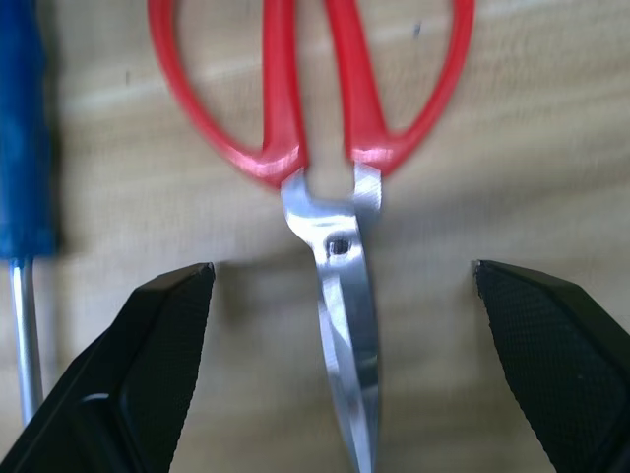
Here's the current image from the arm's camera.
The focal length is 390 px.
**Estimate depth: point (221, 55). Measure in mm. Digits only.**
111

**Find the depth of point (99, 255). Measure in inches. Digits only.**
4.3

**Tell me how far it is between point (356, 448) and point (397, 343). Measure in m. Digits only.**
0.029

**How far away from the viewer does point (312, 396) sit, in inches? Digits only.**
4.0

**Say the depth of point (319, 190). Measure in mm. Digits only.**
105

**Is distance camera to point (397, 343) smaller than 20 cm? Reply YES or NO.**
YES

